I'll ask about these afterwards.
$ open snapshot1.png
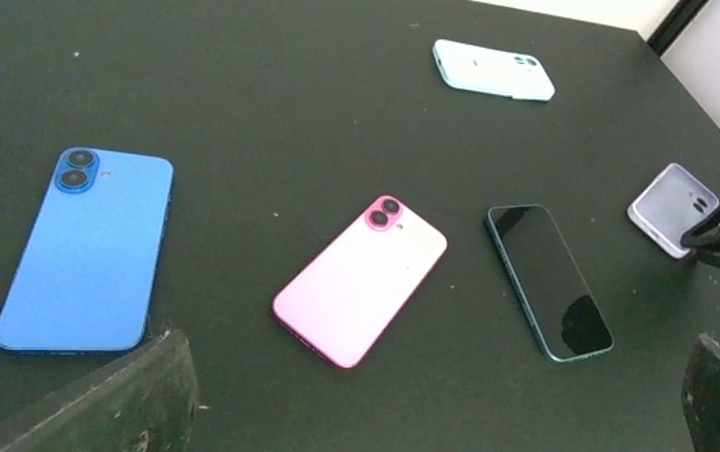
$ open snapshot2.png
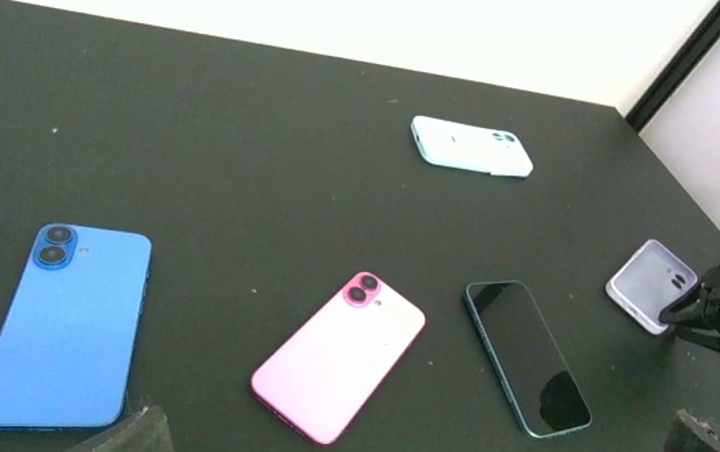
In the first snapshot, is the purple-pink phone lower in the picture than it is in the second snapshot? No
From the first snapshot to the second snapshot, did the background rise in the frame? No
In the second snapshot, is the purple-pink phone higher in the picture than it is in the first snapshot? No
